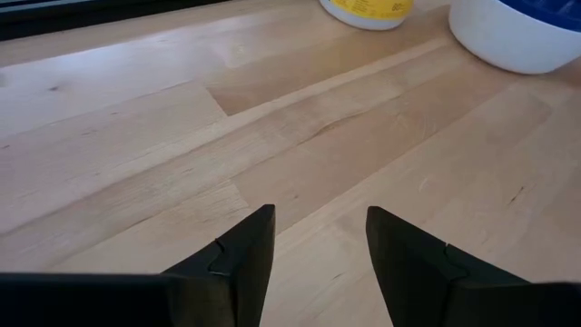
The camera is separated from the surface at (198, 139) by 19.2 centimetres.
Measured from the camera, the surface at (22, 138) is 17.0 centimetres away.
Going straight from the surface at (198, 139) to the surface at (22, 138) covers 9.9 centimetres.
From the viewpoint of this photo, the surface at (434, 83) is 27.7 centimetres away.
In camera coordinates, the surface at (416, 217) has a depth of 18.8 centimetres.
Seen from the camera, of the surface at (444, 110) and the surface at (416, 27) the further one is the surface at (416, 27).
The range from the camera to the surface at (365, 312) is 15.0 centimetres.
